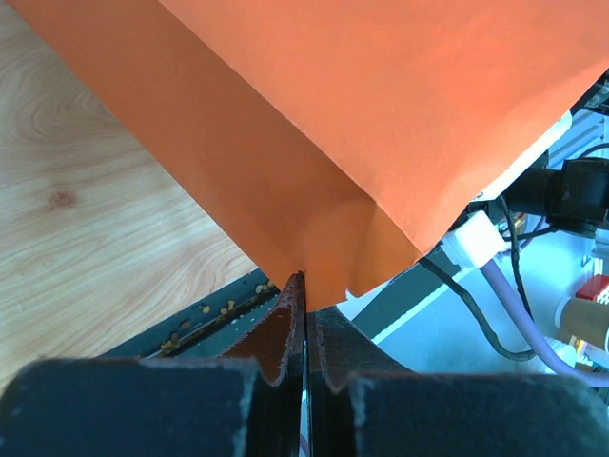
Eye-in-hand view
> Which has the lower depth value, pixel <439, 368> or pixel <79, 210>?
pixel <79, 210>
> Please tell me the depth of pixel <186, 214> as seen from the camera. Use centimetres.
32.1 cm
> Range to pixel <25, 102> in centimetres?
24.9 cm
> From this vantage point, how far off is pixel <364, 358> in centimetres?
7.7 cm
